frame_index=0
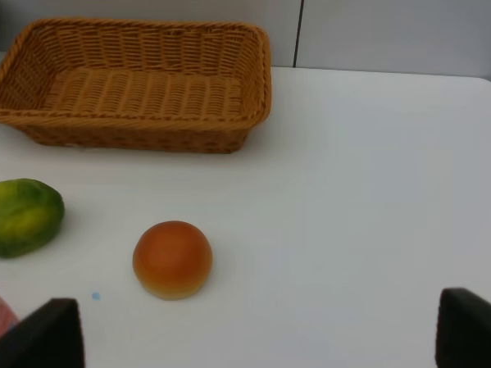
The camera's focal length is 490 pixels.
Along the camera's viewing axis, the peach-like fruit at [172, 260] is thirty-nine centimetres out.
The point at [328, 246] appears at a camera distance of forty-six centimetres.
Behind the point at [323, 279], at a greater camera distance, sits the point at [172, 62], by twenty centimetres.
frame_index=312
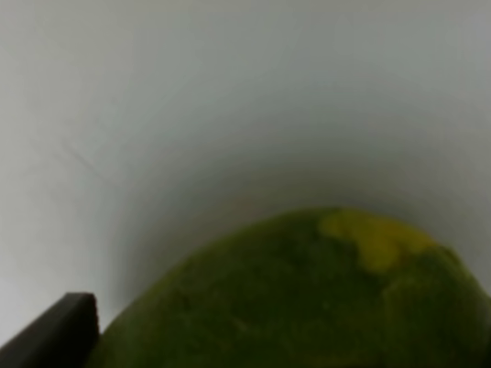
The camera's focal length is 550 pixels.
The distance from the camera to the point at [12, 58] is twelve centimetres.
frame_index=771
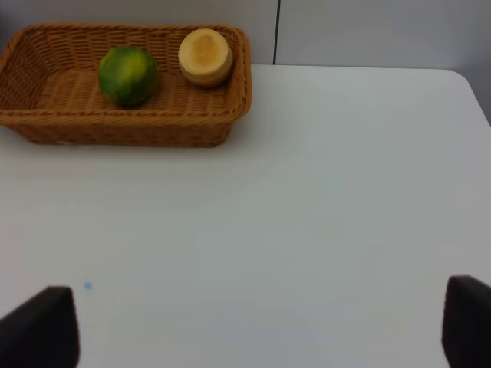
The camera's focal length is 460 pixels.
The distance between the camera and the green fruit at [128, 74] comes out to fifty-four centimetres.
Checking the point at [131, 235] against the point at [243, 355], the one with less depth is the point at [243, 355].
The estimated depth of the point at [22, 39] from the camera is fifty-eight centimetres.
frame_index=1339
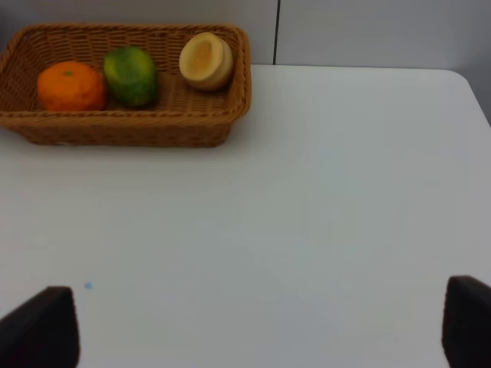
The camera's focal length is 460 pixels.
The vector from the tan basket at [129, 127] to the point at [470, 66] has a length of forty-seven centimetres.
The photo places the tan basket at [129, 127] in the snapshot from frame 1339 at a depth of forty-seven centimetres.
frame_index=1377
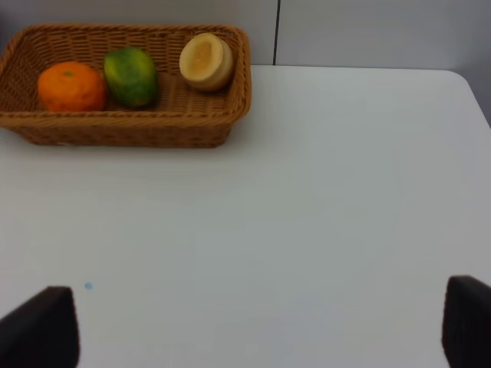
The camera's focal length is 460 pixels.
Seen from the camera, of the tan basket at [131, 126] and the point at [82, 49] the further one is the point at [82, 49].
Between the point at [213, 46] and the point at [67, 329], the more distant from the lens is the point at [213, 46].
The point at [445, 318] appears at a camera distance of twelve centimetres.
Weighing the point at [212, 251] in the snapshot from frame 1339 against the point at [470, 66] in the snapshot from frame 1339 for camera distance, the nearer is the point at [212, 251] in the snapshot from frame 1339.
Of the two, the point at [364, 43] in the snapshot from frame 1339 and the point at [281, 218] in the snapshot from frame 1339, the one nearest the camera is the point at [281, 218] in the snapshot from frame 1339.
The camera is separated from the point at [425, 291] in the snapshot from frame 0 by forty-three centimetres.
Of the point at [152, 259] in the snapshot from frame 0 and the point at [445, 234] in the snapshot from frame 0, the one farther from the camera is the point at [445, 234] in the snapshot from frame 0.
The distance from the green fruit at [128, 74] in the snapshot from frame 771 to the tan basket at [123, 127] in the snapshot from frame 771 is eight centimetres.
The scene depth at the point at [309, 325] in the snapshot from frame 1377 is thirty-nine centimetres.
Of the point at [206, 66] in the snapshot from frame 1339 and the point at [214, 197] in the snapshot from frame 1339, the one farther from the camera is the point at [206, 66] in the snapshot from frame 1339.
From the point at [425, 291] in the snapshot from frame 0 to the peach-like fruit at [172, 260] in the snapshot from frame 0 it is twenty-two centimetres.
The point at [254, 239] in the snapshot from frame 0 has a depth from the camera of forty-six centimetres.
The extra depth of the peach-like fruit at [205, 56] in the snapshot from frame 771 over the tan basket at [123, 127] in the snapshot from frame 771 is eight centimetres.
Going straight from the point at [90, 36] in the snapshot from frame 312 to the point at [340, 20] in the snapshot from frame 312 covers five centimetres.
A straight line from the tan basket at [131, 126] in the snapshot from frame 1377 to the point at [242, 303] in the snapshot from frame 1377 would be twenty-one centimetres long.
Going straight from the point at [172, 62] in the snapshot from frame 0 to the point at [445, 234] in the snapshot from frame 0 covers thirty-eight centimetres.
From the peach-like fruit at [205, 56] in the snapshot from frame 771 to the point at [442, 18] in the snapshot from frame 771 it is thirty centimetres.
